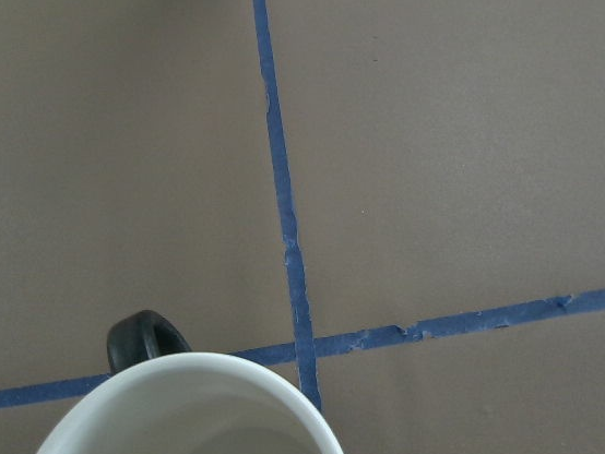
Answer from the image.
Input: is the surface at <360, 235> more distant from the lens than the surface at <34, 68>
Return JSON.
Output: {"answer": false}
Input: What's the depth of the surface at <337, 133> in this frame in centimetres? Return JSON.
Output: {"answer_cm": 31.9}
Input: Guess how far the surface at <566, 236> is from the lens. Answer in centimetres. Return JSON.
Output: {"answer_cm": 26.3}
